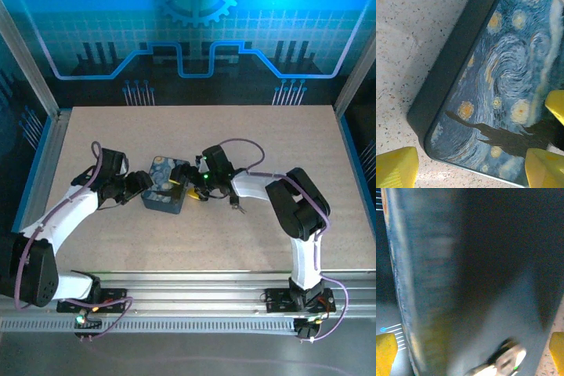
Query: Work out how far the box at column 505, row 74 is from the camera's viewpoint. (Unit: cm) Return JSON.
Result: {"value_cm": 14.3}
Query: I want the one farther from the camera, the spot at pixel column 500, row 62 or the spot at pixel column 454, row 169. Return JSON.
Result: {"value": "spot at pixel column 454, row 169"}
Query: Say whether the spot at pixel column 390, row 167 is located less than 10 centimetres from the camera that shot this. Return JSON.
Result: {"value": true}
